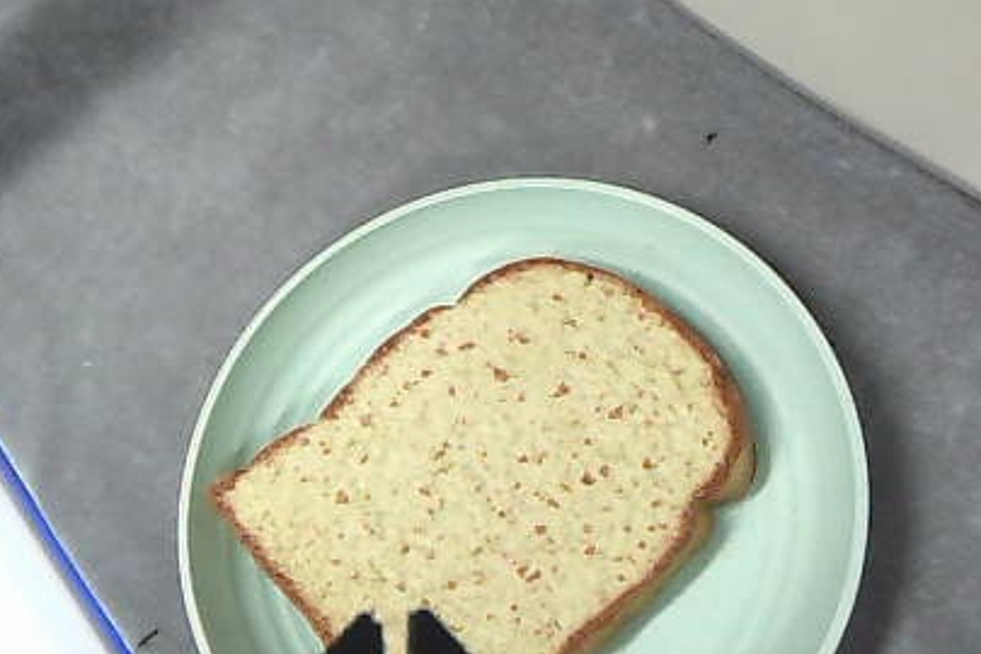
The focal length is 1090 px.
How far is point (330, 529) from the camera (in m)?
0.329
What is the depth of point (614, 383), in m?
0.321
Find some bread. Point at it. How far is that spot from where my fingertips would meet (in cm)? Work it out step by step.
Where the fingertips would meet: at (398, 644), depth ~ 12.3 cm
Bread: at (524, 459), depth ~ 32.1 cm
Forward = object depth - fingertip depth = 32.1 - 12.3 = 19.8 cm
Right of the fingertips ~ 3.9 cm
Down from the fingertips ~ -0.7 cm
Straight-line distance = sqrt(forward**2 + right**2 + down**2) = sqrt(19.8**2 + 3.9**2 + (-0.7)**2) = 20.2 cm
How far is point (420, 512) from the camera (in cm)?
32.4
